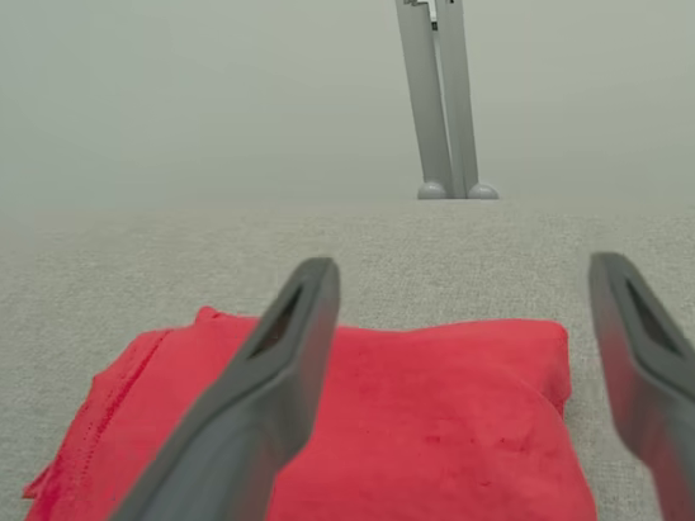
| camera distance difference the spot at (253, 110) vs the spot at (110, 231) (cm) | 31.8 |
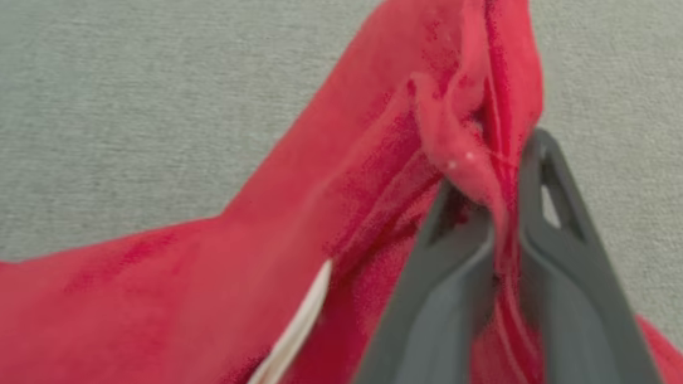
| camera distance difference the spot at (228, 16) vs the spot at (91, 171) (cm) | 6.1 |
